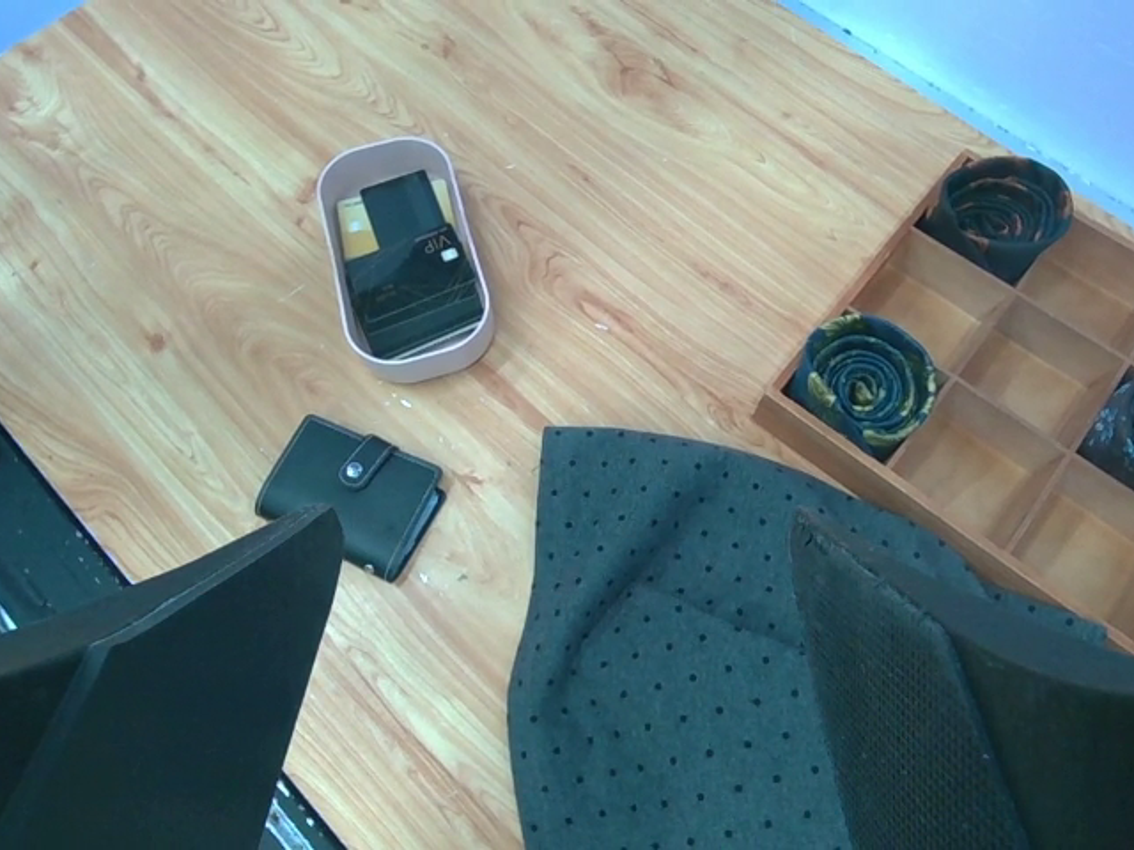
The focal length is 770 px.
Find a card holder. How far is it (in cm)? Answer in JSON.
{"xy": [341, 470], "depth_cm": 50.2}
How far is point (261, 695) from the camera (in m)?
0.115
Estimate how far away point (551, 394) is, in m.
0.546
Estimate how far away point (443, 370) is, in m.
0.536
